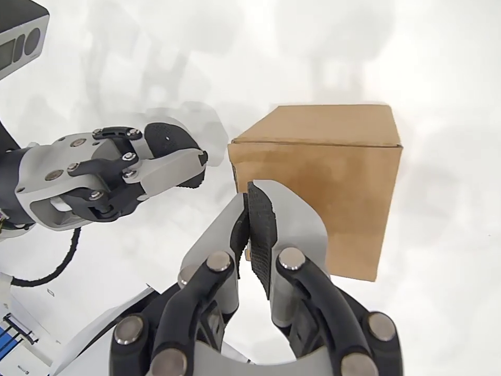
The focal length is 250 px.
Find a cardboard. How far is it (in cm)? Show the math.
Location: (339, 156)
Edge pixels: (232, 164), (391, 196)
Size in pixels = √((391 − 232)² + (196 − 164)²) = 162 px
Actual size ≈ 8.4 cm
Depth = focal length × actual size / size in pixels = 250 × 8.4 / 162 = 13.0 cm
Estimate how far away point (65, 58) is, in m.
0.24
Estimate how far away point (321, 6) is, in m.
0.15
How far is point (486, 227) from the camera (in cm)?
18.6
